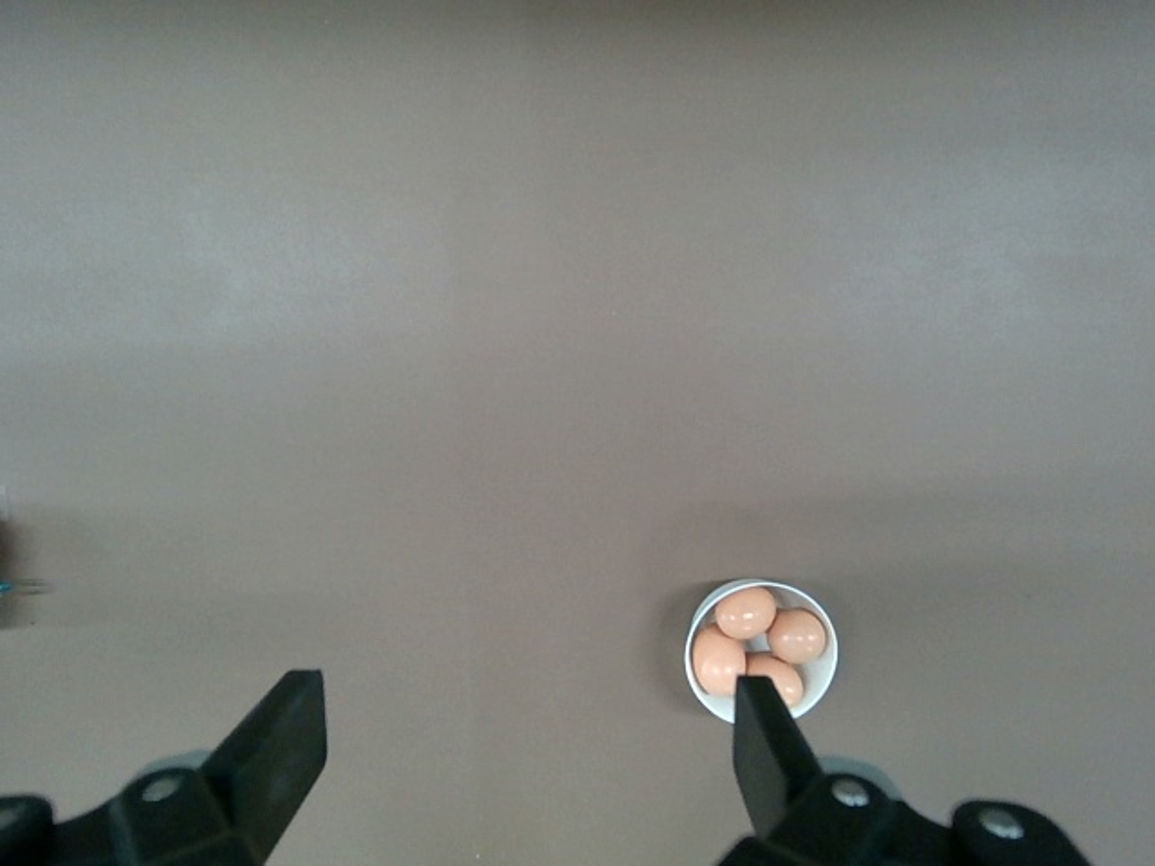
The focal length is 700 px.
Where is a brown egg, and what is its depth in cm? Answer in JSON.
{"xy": [796, 635], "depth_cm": 53.2}
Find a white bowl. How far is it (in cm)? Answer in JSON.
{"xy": [816, 672], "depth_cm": 54.1}
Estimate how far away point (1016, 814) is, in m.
0.096
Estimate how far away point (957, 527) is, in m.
0.567
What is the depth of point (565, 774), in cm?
59.4
